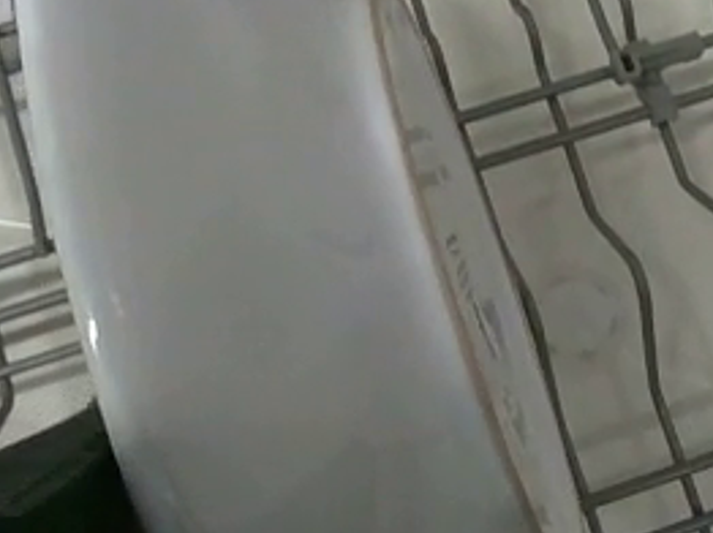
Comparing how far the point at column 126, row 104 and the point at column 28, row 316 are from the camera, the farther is the point at column 28, row 316.
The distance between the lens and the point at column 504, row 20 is 32.2 centimetres.
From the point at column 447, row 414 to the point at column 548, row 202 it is 22.4 centimetres.
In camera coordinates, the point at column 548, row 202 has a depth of 31.0 centimetres.
